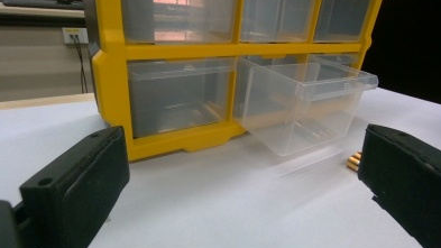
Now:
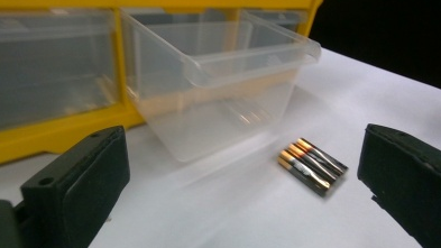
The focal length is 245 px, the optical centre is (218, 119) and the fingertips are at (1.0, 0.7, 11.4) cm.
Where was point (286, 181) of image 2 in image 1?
[356, 178]
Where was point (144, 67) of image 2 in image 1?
[252, 95]
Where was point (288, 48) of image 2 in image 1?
[356, 78]
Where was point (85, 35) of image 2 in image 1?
[216, 73]
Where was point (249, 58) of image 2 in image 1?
[332, 84]
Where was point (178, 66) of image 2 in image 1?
[289, 89]
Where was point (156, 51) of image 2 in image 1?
[265, 82]
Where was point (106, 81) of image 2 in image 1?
[212, 105]
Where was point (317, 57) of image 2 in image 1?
[374, 86]
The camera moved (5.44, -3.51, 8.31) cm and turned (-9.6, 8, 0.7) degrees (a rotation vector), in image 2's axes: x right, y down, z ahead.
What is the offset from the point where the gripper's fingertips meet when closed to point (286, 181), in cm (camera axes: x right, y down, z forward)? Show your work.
Same point in image 1: (356, 178)
Lens distortion: small
With the camera's turn undone = (356, 178) rotated by (9.6, -8, -0.7) degrees = (312, 132)
Shift in y = 132 - 181 = -49 px
Pixels from centre = 132 - 119 = 13 px
Depth = (focal length * move down - pixels from centre * move ahead) / shift = (245 * (-3.51) - 13 * 8.31) / (-49) = (-859.95 - 108.03) / (-49) = -967.98 / (-49) = 19.8 cm
Right of the camera = (x - centre x) * depth / focal length = (286 - 218) * 19.8 / 245 = 5.5 cm
Down from the camera = (y - centre y) * depth / focal length = (181 - 119) * 19.8 / 245 = 5.0 cm
From the fingertips = (right, down, depth) - fingertips = (5.5, 5.0, 19.8) - (1.0, 0.7, 11.4) = (4.5, 4.3, 8.4) cm
Between the fingers? no
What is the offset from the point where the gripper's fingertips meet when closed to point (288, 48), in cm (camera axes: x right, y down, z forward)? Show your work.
Same point in image 1: (356, 78)
Lens distortion: small
With the camera's turn undone = (356, 78) rotated by (9.6, -8, -0.7) degrees = (318, 37)
Shift in x = 318 - 288 = 30 px
Pixels from centre = 318 - 218 = 100 px
Depth = (focal length * move right - pixels from centre * move ahead) / shift = (245 * 5.44 - 100 * 8.31) / 30 = (1332.8 - 831) / 30 = 501.8 / 30 = 16.7 cm
Right of the camera = (x - centre x) * depth / focal length = (288 - 218) * 16.7 / 245 = 4.8 cm
Down from the camera = (y - centre y) * depth / focal length = (48 - 119) * 16.7 / 245 = -4.8 cm
From the fingertips = (right, down, depth) - fingertips = (4.8, -4.8, 16.7) - (1.0, 0.7, 11.4) = (3.8, -5.5, 5.3) cm
Between the fingers? no
